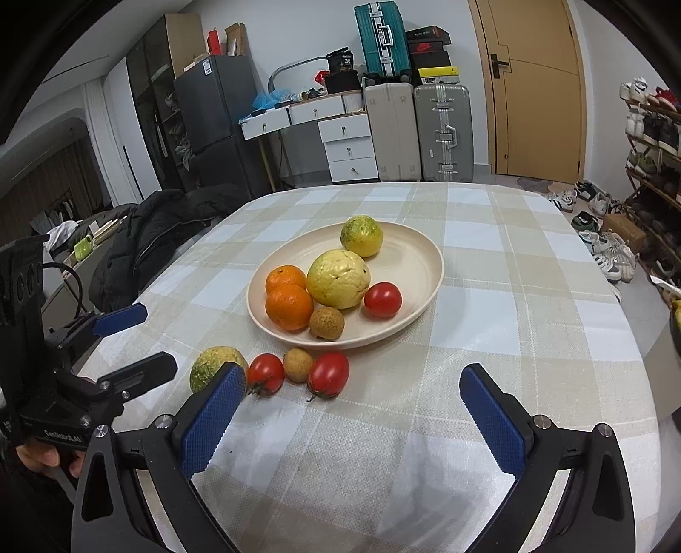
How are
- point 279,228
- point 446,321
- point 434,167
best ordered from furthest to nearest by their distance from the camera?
1. point 434,167
2. point 279,228
3. point 446,321

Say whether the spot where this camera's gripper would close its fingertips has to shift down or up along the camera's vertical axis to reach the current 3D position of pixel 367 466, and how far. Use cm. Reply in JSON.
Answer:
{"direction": "down", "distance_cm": 7.1}

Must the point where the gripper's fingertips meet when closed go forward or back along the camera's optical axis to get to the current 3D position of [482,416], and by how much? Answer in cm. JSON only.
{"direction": "back", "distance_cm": 4.7}

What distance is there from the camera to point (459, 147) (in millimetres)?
1404

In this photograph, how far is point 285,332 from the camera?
0.231 m

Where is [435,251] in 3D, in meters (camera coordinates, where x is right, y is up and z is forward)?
(0.085, 0.044, 0.255)

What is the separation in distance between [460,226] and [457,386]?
0.801 ft

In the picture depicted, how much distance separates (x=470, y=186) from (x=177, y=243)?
0.836 metres

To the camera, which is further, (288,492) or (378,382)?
(378,382)

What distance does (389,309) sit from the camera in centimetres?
21.5

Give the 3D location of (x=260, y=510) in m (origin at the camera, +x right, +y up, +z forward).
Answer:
(-0.059, -0.139, 0.117)

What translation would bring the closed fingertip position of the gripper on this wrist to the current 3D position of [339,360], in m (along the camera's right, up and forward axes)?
(-0.010, -0.010, 0.051)

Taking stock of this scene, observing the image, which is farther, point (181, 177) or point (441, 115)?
point (181, 177)

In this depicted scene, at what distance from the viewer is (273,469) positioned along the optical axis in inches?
5.55

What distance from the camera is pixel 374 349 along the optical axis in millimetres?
208

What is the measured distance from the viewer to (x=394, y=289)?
0.216 m

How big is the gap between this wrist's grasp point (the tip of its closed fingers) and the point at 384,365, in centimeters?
7.2

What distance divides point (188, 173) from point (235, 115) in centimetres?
87.3

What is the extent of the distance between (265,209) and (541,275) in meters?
0.533

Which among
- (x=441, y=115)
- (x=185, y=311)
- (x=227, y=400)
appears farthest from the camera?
(x=441, y=115)

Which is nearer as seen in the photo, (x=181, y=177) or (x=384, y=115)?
(x=384, y=115)

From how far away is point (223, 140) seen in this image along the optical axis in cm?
173.2

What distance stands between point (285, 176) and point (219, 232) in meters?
2.078

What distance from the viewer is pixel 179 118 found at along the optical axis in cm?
167.7

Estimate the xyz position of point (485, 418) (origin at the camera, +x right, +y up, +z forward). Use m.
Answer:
(0.049, -0.046, 0.080)

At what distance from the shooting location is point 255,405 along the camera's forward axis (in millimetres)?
183

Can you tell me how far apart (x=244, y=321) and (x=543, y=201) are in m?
0.529
